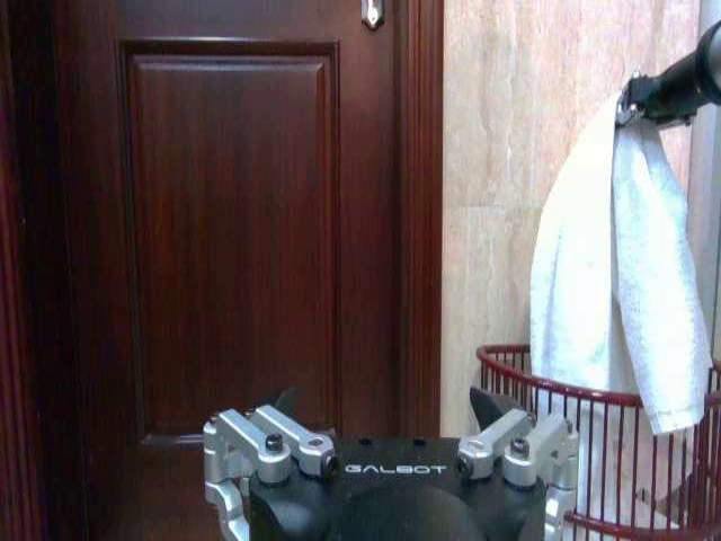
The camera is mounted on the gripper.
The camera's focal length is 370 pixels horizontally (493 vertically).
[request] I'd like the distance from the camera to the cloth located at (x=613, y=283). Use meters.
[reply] About 0.508 meters
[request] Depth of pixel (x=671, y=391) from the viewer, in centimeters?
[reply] About 44.6 centimeters
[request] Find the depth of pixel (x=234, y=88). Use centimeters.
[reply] About 75.2 centimeters
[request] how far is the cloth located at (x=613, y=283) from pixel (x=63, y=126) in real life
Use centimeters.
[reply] About 100.3 centimeters
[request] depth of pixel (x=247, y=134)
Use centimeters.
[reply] About 75.9 centimeters
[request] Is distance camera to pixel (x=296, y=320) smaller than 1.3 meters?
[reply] Yep
